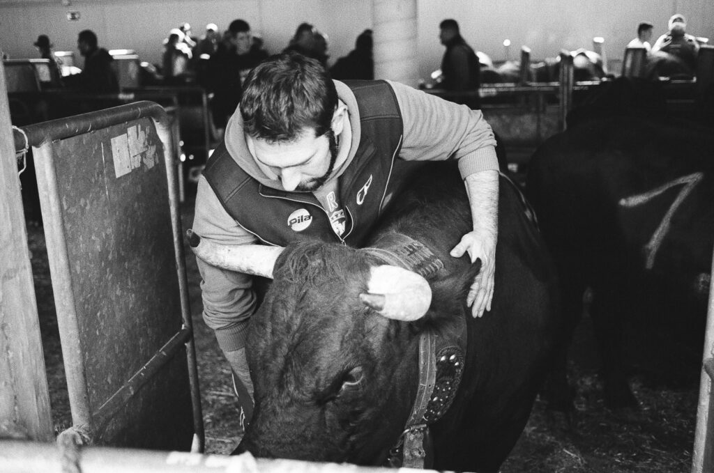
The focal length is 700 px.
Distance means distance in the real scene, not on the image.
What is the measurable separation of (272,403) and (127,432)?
34.4 inches

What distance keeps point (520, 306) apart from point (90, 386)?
1.60 m

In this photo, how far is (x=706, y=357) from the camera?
1.34 meters

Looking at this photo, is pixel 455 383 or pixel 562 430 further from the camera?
pixel 562 430

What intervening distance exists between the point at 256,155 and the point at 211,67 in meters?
7.63

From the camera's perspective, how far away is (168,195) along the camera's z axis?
2793 mm

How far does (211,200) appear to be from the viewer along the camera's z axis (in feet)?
7.94

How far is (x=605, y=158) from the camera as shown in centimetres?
411

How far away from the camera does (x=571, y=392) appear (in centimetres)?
402

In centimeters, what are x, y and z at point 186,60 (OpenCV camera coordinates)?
(-356, -367, 1466)

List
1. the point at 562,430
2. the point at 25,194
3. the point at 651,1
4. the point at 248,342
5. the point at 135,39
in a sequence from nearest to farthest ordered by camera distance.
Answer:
the point at 248,342
the point at 562,430
the point at 25,194
the point at 651,1
the point at 135,39

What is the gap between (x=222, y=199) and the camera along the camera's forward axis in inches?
93.7

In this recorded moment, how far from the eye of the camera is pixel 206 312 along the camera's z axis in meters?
2.64

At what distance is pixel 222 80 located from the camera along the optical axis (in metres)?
9.05

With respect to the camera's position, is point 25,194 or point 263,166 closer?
point 263,166

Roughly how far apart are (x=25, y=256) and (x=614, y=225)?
3425 millimetres

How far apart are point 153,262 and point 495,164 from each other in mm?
1349

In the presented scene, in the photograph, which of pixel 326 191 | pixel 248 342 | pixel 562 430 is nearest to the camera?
pixel 248 342

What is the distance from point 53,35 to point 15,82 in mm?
9893

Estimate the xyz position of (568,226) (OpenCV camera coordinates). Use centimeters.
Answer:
(129, -6, 427)

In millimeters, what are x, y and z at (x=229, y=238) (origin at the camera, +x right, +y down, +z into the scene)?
(-443, 7, 2430)

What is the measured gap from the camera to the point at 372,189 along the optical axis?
2521 mm

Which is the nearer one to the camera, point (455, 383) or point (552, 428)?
point (455, 383)
